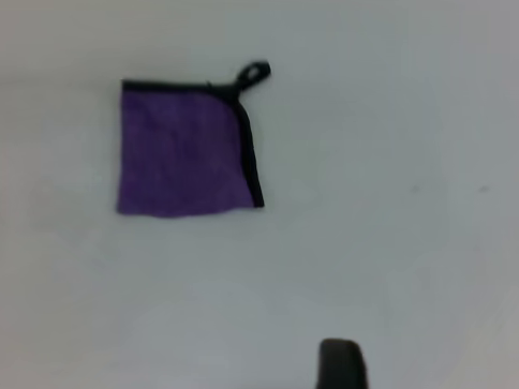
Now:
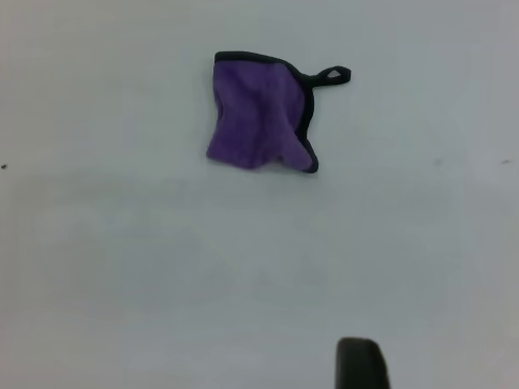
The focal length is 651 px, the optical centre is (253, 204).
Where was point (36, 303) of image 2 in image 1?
[1, 345]
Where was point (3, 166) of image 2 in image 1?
out of view
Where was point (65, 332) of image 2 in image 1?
[32, 377]
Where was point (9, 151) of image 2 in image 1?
out of view
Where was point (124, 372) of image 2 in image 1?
out of view
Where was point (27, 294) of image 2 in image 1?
out of view
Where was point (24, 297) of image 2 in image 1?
out of view
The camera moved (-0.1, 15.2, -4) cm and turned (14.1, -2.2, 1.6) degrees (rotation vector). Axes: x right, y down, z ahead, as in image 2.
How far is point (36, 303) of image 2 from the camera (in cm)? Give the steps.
Same point in image 1: (1, 345)
Lens distortion: small
Without the rotation = (1, 345) rotated by (-14.1, 2.2, -1.6) degrees = (15, 530)
Shift in y = 530 - 303 = 227 px
Pixels from centre = 530 - 204 = 326 px
Depth = (focal length × move down - pixels from centre × move ahead) / shift = (651 × 15.2 - 326 × (-4)) / 227 = (9895.2 - (-1304)) / 227 = 11199.2 / 227 = 49.3 cm
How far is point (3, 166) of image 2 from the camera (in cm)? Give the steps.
Same point in image 1: out of view, so can't triangulate
Estimated depth ≈ 55.3 cm
